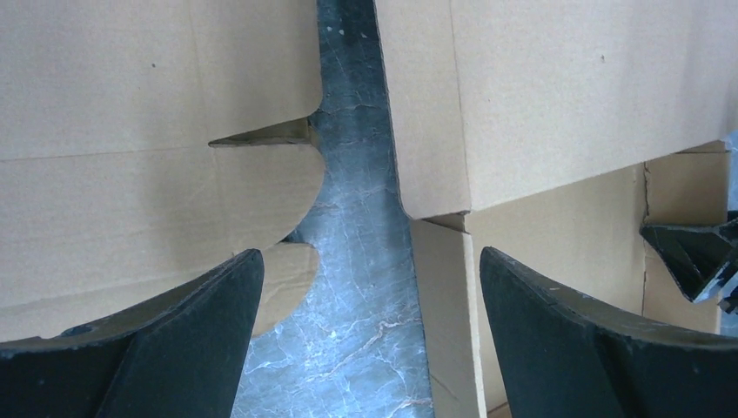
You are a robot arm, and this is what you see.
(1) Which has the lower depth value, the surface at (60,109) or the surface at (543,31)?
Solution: surface at (60,109)
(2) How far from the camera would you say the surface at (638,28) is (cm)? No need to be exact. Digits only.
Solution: 23
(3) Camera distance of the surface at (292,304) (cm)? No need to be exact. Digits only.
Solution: 21
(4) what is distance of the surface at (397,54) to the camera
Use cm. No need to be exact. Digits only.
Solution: 15
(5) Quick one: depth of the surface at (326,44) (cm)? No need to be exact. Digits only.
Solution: 21
